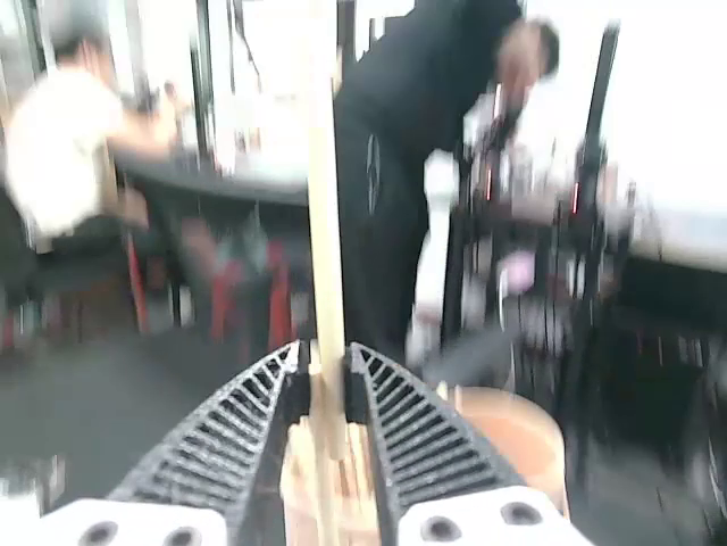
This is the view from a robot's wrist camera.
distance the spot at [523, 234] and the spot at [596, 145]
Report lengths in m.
0.26m
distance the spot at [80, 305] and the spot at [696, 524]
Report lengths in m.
2.32m
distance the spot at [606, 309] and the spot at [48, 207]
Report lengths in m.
1.68m
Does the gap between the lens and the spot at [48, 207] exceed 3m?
nope
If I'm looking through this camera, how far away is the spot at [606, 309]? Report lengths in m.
1.32m
